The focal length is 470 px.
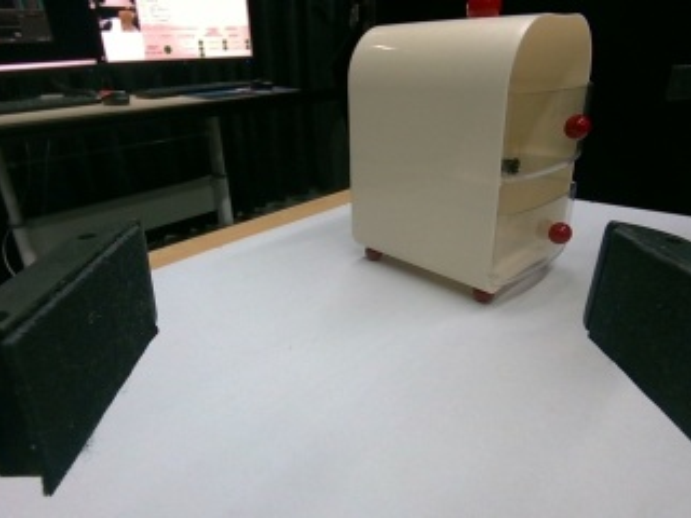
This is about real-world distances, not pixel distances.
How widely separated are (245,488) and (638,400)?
22.7 centimetres

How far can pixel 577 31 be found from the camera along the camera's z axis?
14.10 inches

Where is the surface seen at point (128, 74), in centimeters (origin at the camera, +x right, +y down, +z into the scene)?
(-78.8, -67.1, 167.8)

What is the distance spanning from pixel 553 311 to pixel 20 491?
1.199 ft

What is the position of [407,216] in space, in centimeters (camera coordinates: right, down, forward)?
(5.3, -3.6, 40.7)

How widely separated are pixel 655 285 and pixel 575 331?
0.295 metres

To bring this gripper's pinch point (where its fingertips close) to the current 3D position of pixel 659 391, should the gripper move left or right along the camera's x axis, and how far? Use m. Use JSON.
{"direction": "right", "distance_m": 0.046}

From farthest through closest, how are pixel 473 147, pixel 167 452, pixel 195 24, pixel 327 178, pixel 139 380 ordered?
pixel 327 178 → pixel 195 24 → pixel 473 147 → pixel 139 380 → pixel 167 452

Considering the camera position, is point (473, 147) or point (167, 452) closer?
point (167, 452)

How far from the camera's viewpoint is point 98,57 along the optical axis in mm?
1523

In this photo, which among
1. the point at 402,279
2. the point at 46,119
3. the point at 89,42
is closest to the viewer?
the point at 402,279

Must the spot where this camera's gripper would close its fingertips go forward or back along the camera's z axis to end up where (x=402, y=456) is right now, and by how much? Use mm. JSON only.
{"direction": "forward", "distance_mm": 132}

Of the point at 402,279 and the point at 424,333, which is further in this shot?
the point at 402,279

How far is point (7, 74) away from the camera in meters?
1.360

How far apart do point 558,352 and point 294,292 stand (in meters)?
0.217

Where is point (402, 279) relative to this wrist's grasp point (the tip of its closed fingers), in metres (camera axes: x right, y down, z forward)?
(0.045, 0.017, 0.324)

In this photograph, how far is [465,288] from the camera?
1.359 ft

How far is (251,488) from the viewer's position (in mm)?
228

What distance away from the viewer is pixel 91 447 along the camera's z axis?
0.256m

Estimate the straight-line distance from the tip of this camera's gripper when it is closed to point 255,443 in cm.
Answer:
18.3

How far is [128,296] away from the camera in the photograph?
0.309 ft

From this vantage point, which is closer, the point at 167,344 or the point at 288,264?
the point at 167,344

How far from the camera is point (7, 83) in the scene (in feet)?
4.636

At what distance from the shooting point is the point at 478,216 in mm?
354

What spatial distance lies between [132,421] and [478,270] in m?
0.264

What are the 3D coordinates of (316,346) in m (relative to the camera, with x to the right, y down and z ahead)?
(-0.021, 0.064, 0.341)

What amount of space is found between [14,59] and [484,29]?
1.554 metres
